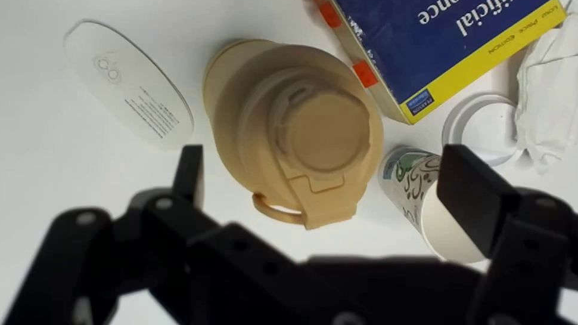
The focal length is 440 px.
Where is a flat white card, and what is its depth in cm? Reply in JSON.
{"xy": [127, 83], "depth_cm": 42.3}
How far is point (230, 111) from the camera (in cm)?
22.9
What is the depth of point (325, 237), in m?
0.480
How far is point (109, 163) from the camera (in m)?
0.439
